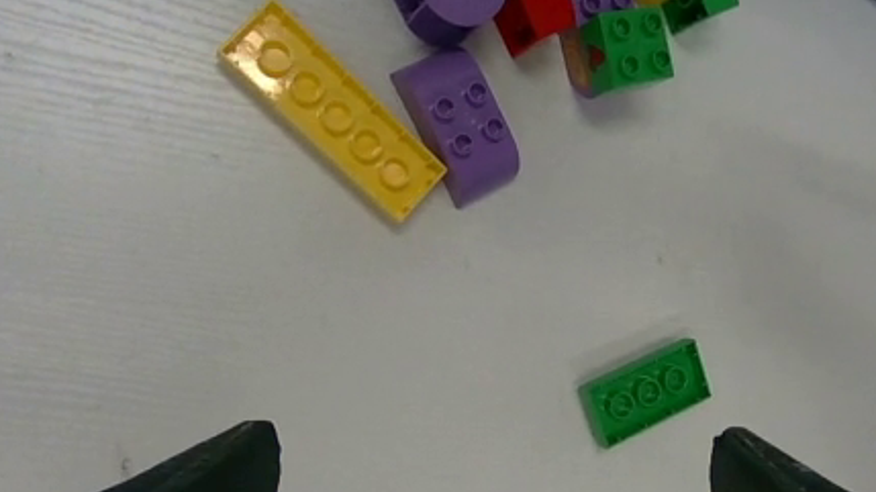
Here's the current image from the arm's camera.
From the green brick at pixel (634, 399), which vertical direction in the image leads to the red lego at pixel (538, 7)? Select up or down.
1) down 2) up
2
I need the green brick at pixel (634, 399) at the yellow lego at pixel (278, 58). Do I move it left or right in the picture?
1) left 2) right
1
The red lego at pixel (538, 7) stays put; if you carried the yellow lego at pixel (278, 58) there, would you move it right or left across the image?
1) right 2) left
1
Relative to the yellow lego at pixel (278, 58), is the green brick at pixel (634, 399) up or down in the image?
1) up 2) down
2
